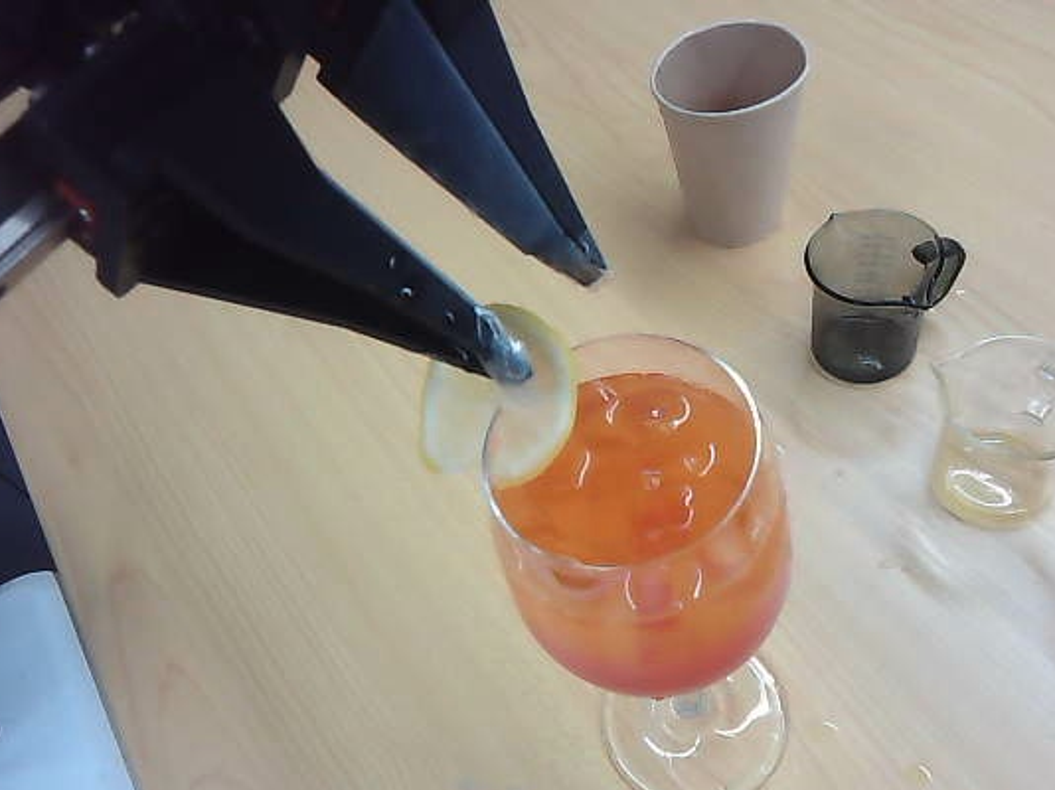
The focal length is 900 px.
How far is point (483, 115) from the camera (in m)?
0.181
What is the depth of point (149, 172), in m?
0.144
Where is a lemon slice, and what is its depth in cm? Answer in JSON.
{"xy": [461, 403], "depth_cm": 21.3}
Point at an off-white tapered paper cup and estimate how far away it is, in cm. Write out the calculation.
Pixel: (730, 79)
Opposite edges: (663, 118), (793, 143)
Size in pixels = √((793 − 663)² + (143 − 118)²) = 132 px
True size ≈ 6.8 cm
Distance = focal length × true size / size in pixels = 900 × 6.8 / 132 = 46.4 cm
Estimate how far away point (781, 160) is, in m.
0.462
